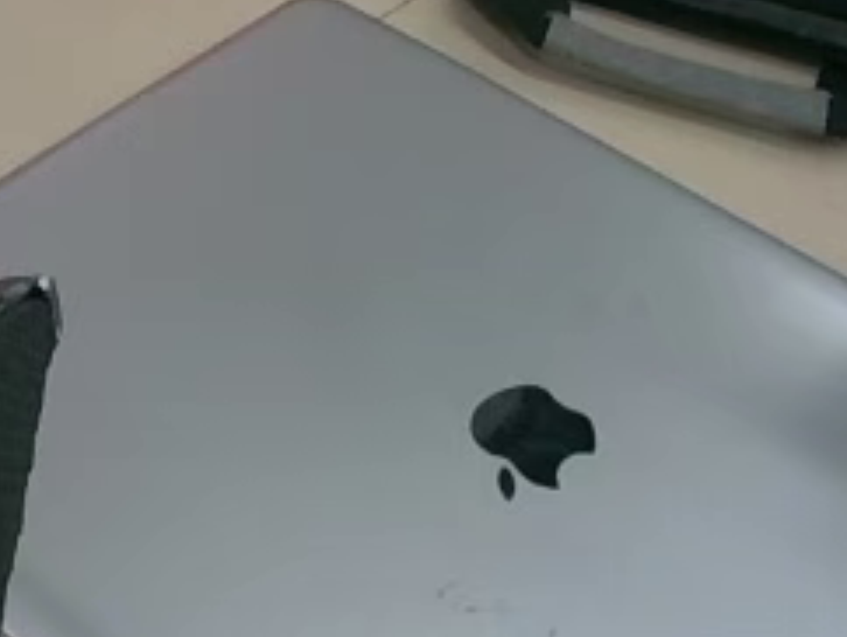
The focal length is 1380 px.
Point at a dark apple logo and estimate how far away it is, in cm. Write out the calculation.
Position in the image: (526, 425)
Endpoints: (513, 388), (558, 483)
Size in the image = √((558 − 513)² + (483 − 388)²) = 105 px
Physical size ≈ 2.7 cm
Distance = focal length × physical size / size in the image = 1380 × 2.7 / 105 = 35.5 cm
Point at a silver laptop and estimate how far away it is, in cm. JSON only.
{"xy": [526, 540], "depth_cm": 31.5}
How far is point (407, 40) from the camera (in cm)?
45.9
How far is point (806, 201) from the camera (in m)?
0.424
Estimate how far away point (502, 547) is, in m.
0.312
